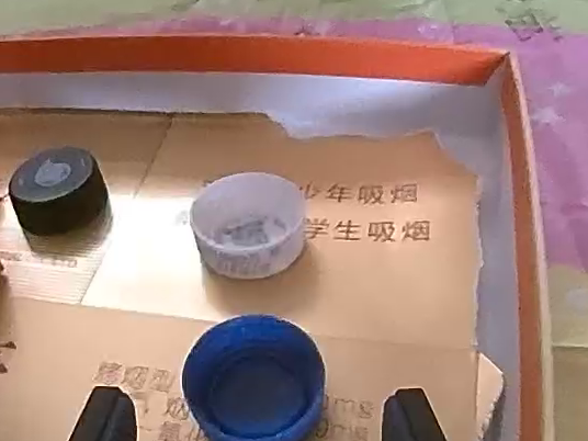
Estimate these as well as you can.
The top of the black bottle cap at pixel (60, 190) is 0.016 m above the work surface.
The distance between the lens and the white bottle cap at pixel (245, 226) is 0.179 m.
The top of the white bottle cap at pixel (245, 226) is 0.018 m above the work surface.
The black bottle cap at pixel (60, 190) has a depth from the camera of 0.193 m.
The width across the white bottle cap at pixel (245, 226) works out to 0.030 m.
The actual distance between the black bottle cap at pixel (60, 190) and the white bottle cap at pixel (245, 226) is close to 0.057 m.
